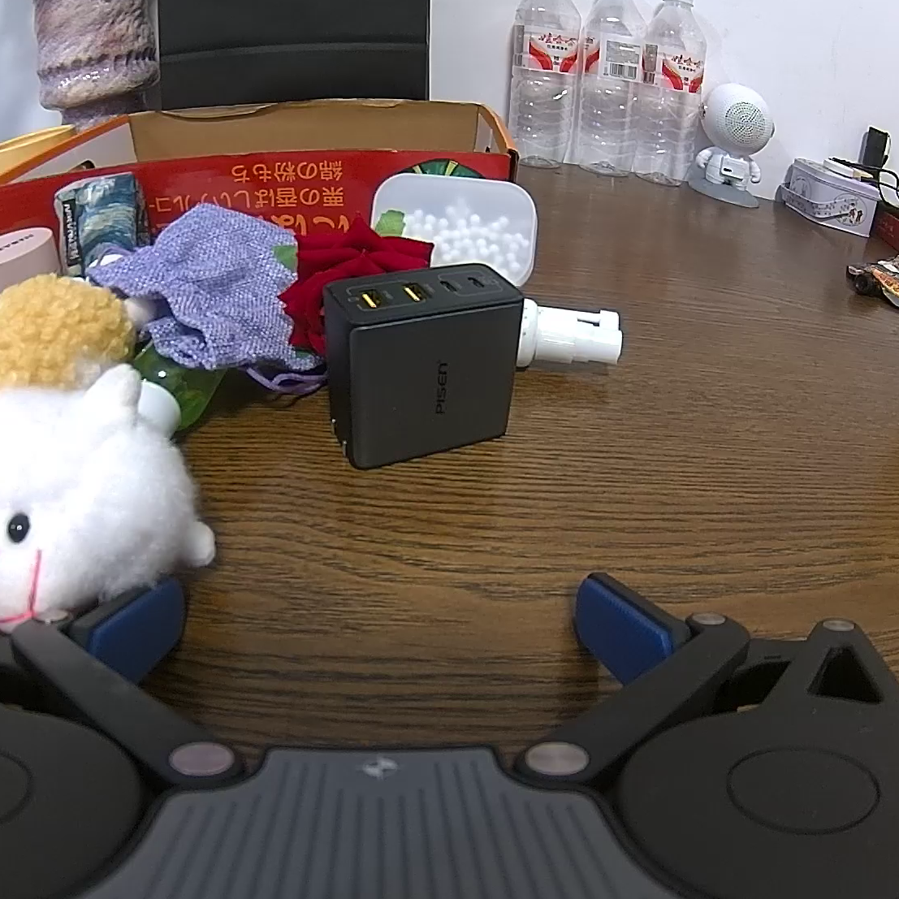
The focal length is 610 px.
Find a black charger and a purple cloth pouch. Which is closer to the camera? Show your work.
Black charger: pixel (423, 365), depth ≈ 17.8 cm
Purple cloth pouch: pixel (212, 292), depth ≈ 21.0 cm
Compare the depths: 17.8 < 21.0
Answer: black charger
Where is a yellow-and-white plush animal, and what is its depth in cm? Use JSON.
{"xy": [49, 447], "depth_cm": 11.8}
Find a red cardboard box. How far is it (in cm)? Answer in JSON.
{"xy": [252, 179], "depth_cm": 29.1}
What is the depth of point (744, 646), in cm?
7.6
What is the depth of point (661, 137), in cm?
53.3
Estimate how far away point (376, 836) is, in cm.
4.4
